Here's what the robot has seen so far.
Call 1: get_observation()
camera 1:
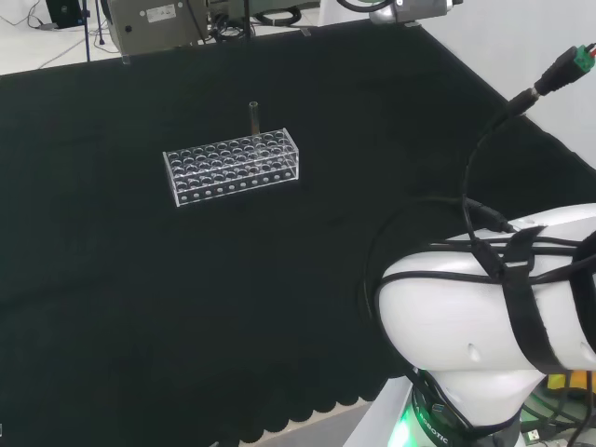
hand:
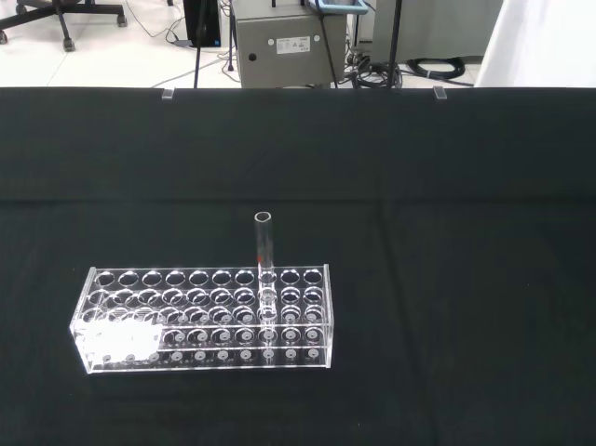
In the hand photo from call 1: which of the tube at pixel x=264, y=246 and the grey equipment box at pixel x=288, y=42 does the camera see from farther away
grey equipment box
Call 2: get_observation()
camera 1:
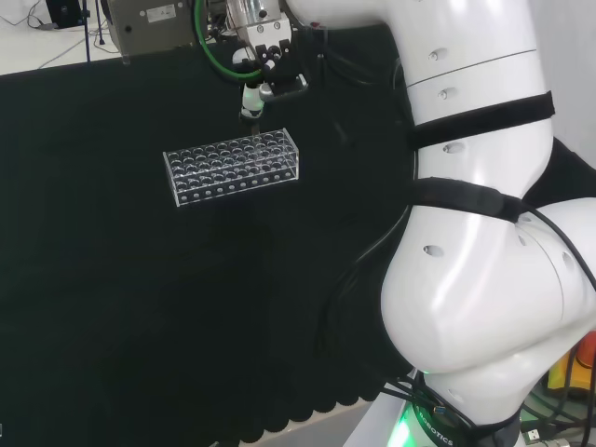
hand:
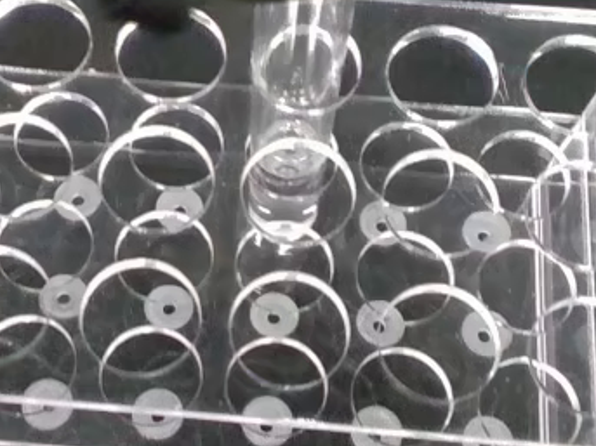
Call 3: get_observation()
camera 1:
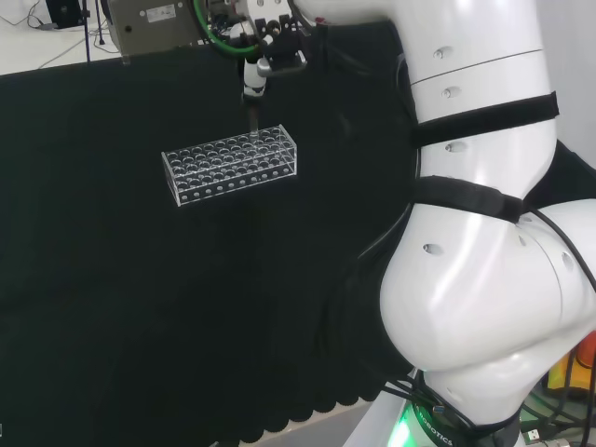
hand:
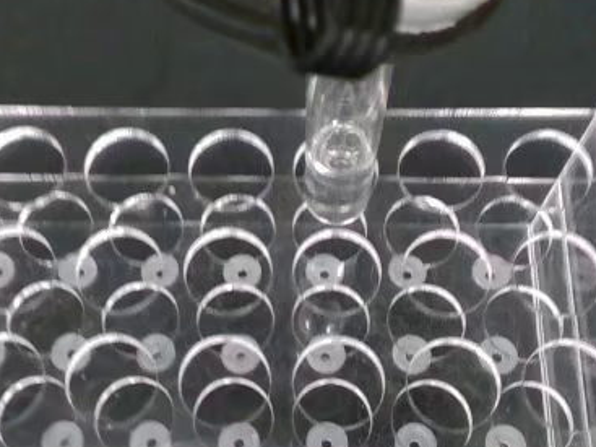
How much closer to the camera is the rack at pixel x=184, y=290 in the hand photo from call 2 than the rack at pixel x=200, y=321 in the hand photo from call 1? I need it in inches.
14.3
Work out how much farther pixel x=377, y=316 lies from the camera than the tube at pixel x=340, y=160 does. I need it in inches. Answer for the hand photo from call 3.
2.7
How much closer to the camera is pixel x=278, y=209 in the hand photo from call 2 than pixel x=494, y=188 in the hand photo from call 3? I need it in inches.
2.1
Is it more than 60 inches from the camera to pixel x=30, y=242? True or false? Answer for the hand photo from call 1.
False.
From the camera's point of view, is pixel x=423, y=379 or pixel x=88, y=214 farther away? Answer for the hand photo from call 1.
pixel x=88, y=214
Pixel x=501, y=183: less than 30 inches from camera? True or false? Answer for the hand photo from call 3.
True.
